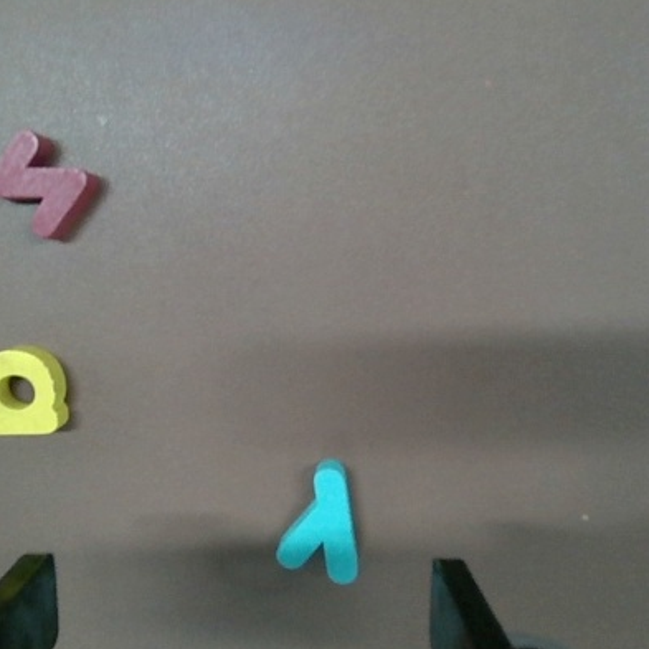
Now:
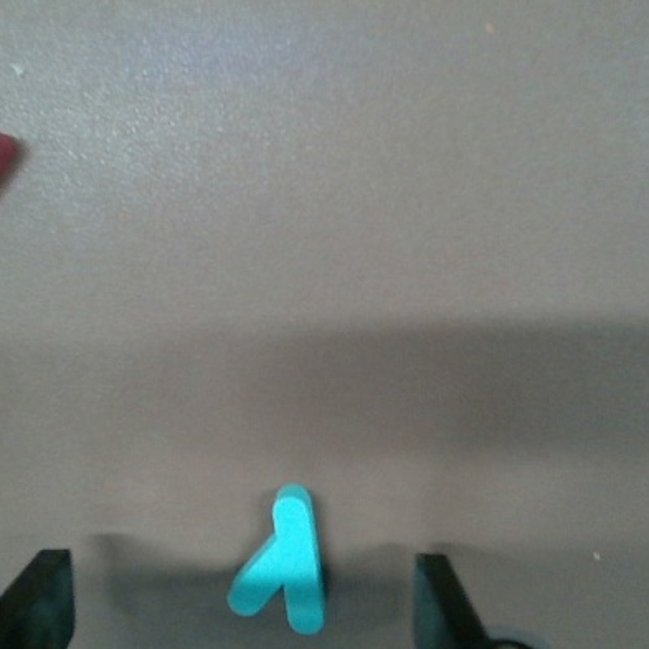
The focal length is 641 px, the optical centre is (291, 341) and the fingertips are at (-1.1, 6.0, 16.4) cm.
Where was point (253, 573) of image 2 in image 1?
[297, 533]
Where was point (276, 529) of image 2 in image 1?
[317, 495]
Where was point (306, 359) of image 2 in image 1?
[340, 355]
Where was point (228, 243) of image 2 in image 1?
[275, 260]
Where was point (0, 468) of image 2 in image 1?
[85, 449]
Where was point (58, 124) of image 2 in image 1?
[135, 164]
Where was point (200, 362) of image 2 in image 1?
[252, 358]
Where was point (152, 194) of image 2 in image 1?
[212, 220]
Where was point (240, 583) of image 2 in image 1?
[286, 542]
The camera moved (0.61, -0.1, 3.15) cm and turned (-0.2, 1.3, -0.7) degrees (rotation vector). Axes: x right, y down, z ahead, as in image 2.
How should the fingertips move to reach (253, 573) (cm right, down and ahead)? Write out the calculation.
Same point in image 1: (297, 533)
Lens distortion: small
Without the rotation = (297, 533) rotated by (0.2, -1.3, 0.7) degrees = (280, 531)
Disparity in y = 531 - 573 = -42 px
Pixels from centre = 531 - 341 = 190 px
Depth = (focal length × move down - pixels from centre × move ahead) / disparity = (641 × (-0.1) - 190 × 3.15) / (-42) = (-64.1 - 598.5) / (-42) = -662.6 / (-42) = 15.8 cm
Right of the camera = (x - centre x) × depth / focal length = (253 - 291) × 15.8 / 641 = -0.9 cm
Down from the camera = (y - centre y) × depth / focal length = (573 - 341) × 15.8 / 641 = 5.7 cm
From the fingertips = (right, down, depth) - fingertips = (-0.9, 5.7, 15.8) - (-1.1, 6.0, 16.4) = (0.2, -0.3, -0.6) cm
Between the fingers? yes
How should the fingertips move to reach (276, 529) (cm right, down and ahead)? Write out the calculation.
Same point in image 1: (317, 495)
Lens distortion: small
Without the rotation = (317, 495) rotated by (0.2, -1.3, 0.7) degrees = (301, 493)
Disparity in y = 493 - 529 = -36 px
Pixels from centre = 493 - 341 = 152 px
Depth = (focal length × move down - pixels from centre × move ahead) / disparity = (641 × (-0.1) - 152 × 3.15) / (-36) = (-64.1 - 478.8) / (-36) = -542.9 / (-36) = 15.1 cm
Right of the camera = (x - centre x) × depth / focal length = (276 - 291) × 15.1 / 641 = -0.4 cm
Down from the camera = (y - centre y) × depth / focal length = (529 - 341) × 15.1 / 641 = 4.4 cm
From the fingertips = (right, down, depth) - fingertips = (-0.4, 4.4, 15.1) - (-1.1, 6.0, 16.4) = (0.7, -1.6, -1.3) cm
Between the fingers? maybe
